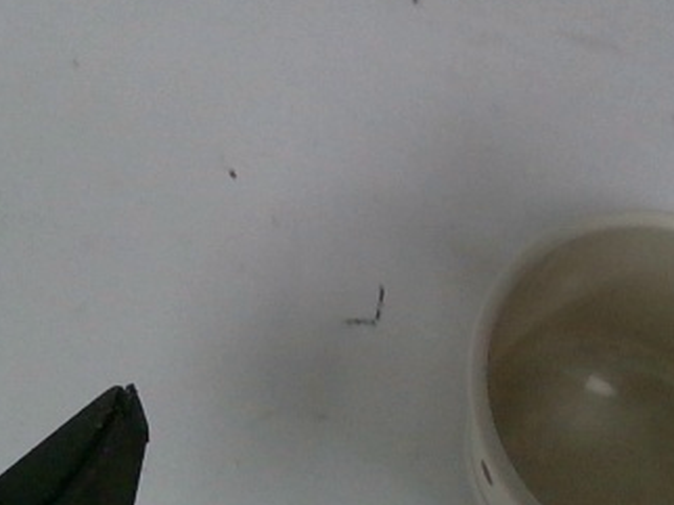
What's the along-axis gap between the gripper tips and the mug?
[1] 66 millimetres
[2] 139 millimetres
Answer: 2
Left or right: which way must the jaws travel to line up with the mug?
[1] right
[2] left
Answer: 1
